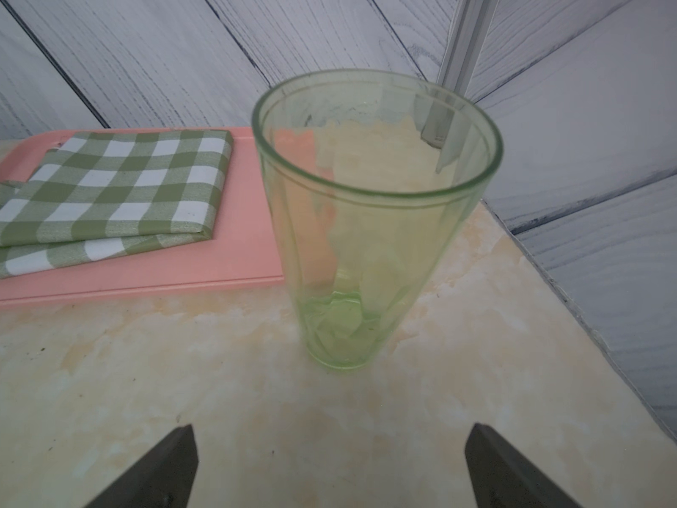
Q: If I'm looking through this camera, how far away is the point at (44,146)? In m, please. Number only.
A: 0.290
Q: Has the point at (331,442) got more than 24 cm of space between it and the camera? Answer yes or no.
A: No
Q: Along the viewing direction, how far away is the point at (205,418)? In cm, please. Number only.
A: 15.3
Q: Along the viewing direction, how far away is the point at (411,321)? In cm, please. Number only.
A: 19.7
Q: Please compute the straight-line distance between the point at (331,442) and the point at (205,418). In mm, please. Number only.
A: 71
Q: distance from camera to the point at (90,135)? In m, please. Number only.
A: 0.294
